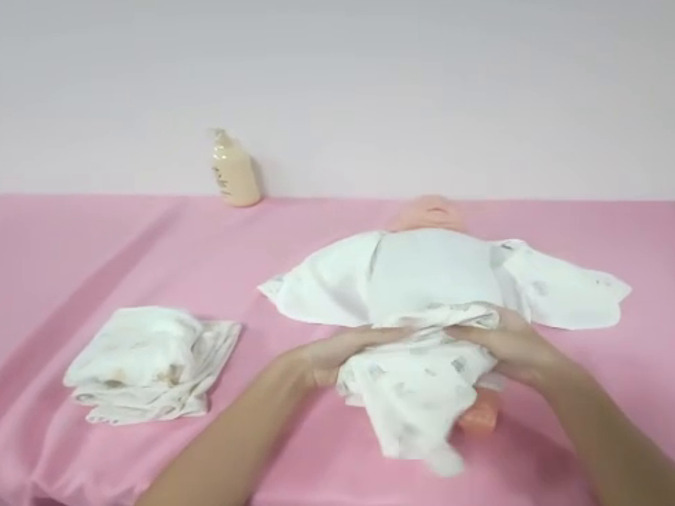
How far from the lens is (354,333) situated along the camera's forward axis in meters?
0.354

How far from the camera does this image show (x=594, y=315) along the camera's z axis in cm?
47.7

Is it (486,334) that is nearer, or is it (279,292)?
(486,334)

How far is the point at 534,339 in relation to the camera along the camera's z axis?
33.9 cm

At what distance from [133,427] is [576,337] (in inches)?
19.14

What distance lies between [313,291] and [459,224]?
23.8 cm

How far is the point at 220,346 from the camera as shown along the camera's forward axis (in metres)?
0.477

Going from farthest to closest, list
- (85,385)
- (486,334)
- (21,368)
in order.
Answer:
1. (21,368)
2. (85,385)
3. (486,334)

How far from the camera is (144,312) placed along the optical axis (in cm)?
50.0

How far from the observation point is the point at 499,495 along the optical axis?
0.897 feet

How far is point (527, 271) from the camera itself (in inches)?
20.35

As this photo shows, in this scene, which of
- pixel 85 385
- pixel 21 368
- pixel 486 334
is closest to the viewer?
pixel 486 334

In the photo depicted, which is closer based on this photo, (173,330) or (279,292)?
(173,330)

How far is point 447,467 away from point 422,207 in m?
0.469

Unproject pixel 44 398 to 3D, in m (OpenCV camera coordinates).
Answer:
(-0.295, 0.193, 0.434)

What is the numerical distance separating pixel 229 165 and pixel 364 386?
716 mm

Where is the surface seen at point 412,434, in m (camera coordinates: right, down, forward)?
(0.054, 0.172, 0.278)

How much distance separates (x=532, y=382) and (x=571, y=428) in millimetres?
57

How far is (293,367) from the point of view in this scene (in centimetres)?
35.7

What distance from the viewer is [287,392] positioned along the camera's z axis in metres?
0.345

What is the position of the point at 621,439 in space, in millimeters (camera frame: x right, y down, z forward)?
(207, 174, 257)

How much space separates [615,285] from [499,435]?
1.099 ft
